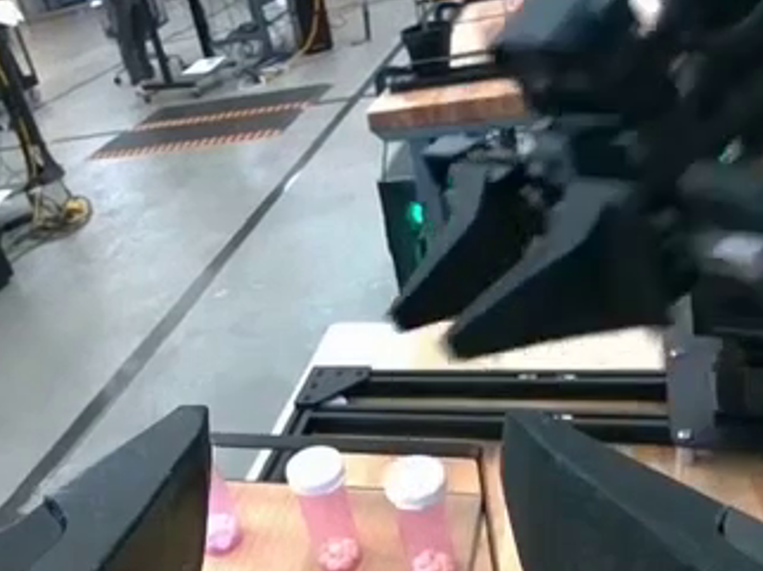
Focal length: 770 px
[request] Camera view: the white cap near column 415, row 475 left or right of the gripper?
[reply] right
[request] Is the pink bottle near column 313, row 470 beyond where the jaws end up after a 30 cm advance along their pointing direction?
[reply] No.
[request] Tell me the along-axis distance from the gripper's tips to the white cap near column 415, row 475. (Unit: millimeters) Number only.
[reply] 192
